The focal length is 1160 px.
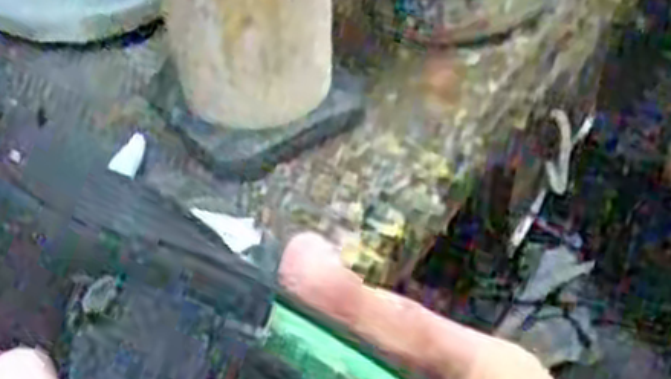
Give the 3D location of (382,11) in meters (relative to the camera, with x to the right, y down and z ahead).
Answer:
(0.025, -0.093, 0.608)

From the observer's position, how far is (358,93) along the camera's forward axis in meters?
0.595

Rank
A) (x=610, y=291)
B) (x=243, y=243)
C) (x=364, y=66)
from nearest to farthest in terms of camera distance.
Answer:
(x=243, y=243), (x=364, y=66), (x=610, y=291)

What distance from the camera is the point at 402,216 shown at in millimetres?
549

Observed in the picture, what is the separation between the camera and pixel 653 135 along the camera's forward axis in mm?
1254

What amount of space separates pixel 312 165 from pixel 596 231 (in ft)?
2.538

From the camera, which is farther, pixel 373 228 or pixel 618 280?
pixel 618 280

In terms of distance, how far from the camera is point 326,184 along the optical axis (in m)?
0.559

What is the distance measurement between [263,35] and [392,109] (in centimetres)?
9.7

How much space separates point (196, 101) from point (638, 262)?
0.825m

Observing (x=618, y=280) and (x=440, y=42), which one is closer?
(x=440, y=42)

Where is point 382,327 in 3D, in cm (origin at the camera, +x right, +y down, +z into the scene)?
(1.0, 3.0, 25.6)

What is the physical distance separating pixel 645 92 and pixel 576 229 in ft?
0.557

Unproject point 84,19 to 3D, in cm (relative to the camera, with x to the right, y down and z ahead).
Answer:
(-13.7, -9.3, 62.6)

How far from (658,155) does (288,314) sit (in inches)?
43.45

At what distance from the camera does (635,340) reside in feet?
4.105

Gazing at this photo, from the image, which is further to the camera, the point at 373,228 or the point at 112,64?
the point at 112,64

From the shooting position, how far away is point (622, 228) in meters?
1.280

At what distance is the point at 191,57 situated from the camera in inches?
21.56

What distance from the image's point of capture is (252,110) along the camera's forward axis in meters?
0.557

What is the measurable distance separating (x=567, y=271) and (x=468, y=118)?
0.701 meters

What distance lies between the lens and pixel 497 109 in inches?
23.91

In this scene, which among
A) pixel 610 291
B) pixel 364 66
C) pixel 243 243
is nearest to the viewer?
pixel 243 243
